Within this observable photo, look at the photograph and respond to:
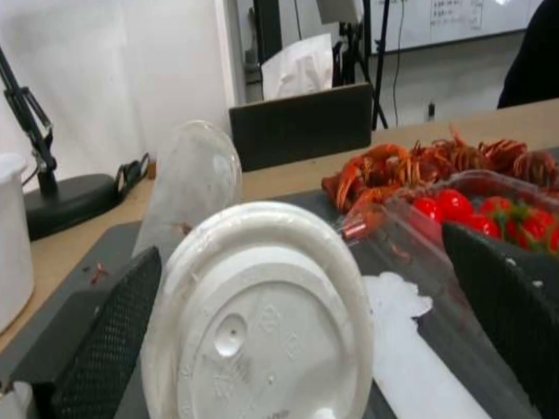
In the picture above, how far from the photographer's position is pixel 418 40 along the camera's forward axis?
7.700 ft

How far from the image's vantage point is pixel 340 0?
1.18 meters

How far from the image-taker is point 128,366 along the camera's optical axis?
9.4cm

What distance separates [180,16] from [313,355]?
533 mm

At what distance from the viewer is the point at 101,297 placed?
87mm

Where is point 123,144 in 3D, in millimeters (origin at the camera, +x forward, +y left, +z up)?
(594, 278, 86)

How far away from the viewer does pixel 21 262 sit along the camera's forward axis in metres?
0.30

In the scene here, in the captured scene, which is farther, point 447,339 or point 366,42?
point 366,42

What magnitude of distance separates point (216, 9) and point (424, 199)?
43.6 cm

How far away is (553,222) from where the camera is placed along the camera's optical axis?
22.6cm

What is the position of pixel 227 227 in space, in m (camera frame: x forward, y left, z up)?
(0.122, 0.019, -0.005)

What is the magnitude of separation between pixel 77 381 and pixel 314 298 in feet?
0.24

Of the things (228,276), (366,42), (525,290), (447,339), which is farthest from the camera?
(366,42)

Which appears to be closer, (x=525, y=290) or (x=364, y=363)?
(x=525, y=290)

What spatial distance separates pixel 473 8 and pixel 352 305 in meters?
2.74

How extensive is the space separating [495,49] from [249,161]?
2.85m

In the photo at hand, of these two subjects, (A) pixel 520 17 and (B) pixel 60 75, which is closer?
(B) pixel 60 75

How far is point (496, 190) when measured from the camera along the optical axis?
0.28 meters

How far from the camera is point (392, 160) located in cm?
37.5

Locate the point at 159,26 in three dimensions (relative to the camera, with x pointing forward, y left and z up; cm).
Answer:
(54.5, 19.5, 22.4)

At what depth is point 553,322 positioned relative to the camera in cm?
7.5

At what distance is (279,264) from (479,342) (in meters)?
0.14

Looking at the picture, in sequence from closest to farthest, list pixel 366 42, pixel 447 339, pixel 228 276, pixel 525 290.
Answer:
pixel 525 290 → pixel 228 276 → pixel 447 339 → pixel 366 42
